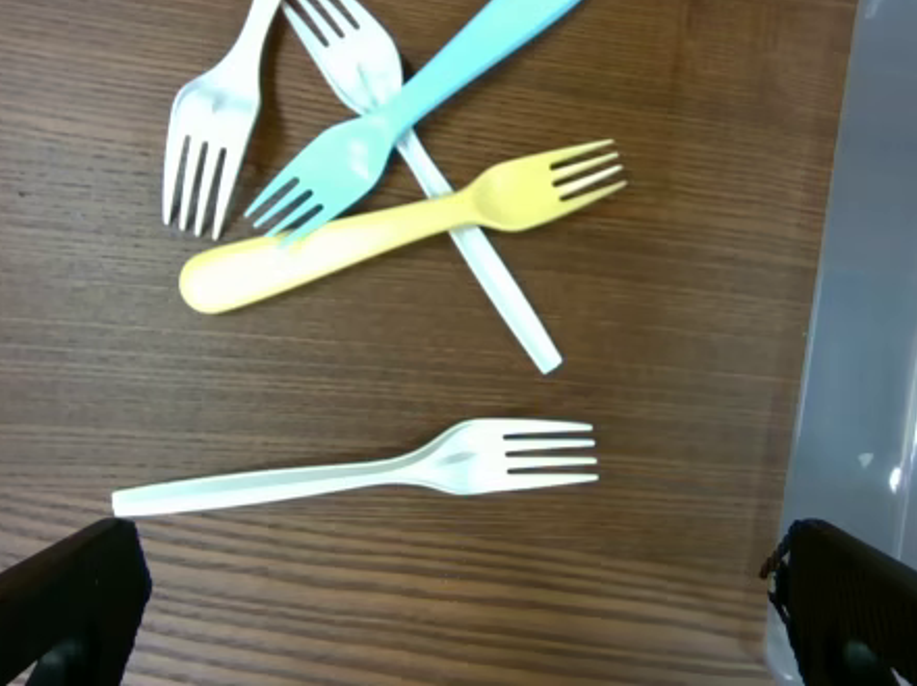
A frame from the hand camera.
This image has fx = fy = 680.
Which way should I jog the tool to line it up with the pale blue utensil, left or right?
Answer:
left
Which way should I jog the tool to line it up with the yellow fork @ <512, 200>, left or right?
Answer:
right
how far do the fingers have to go forward to get to the pale blue utensil
Answer:
15.7 cm
